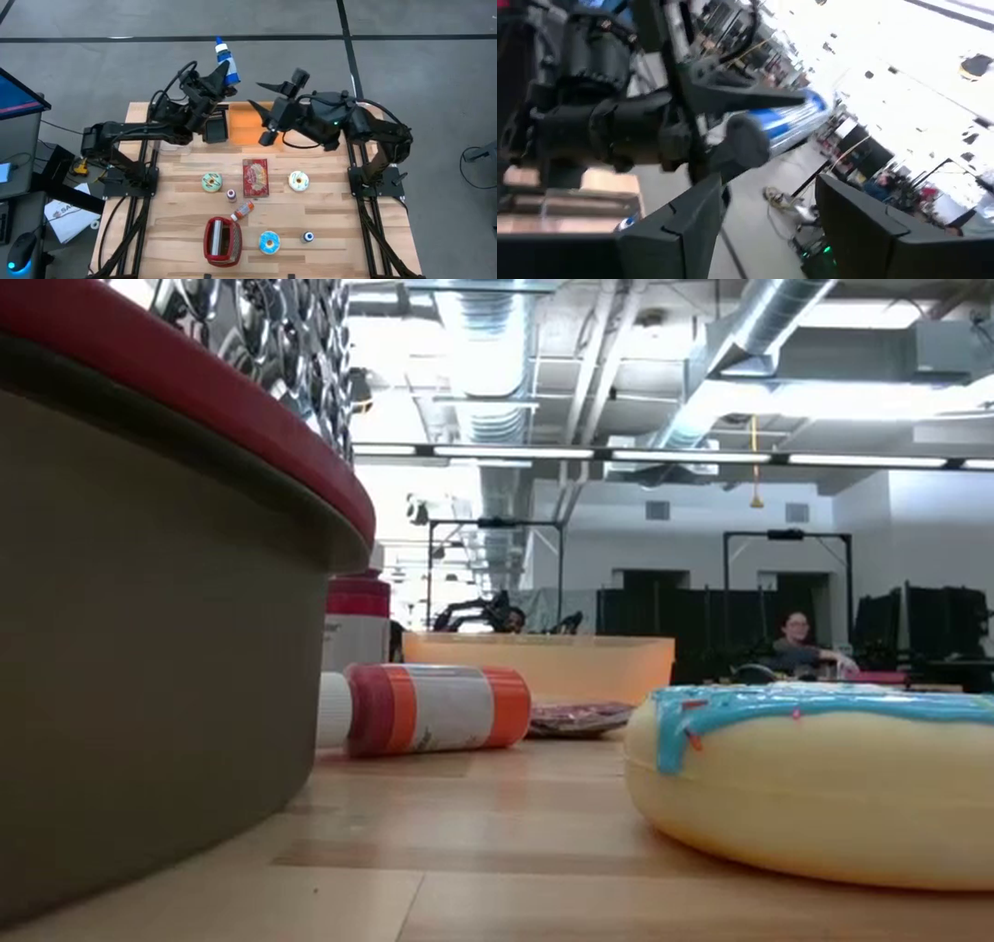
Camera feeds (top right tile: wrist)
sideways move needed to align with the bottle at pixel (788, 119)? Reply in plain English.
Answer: The lateral shift required before the jaws line up with the bottle at pixel (788, 119) is 1.6 cm right.
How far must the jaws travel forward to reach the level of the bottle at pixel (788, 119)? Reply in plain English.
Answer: For the fingertips to be even with the bottle at pixel (788, 119), the arm must advance 5.8 cm.
